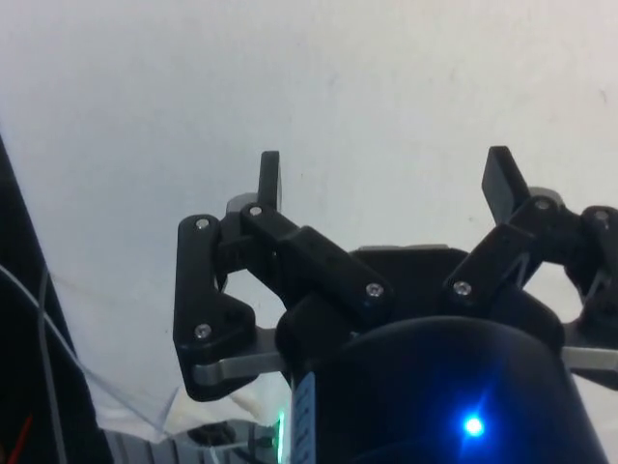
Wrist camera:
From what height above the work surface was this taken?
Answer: 46.5 cm
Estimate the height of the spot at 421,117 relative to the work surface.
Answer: 0.0 cm
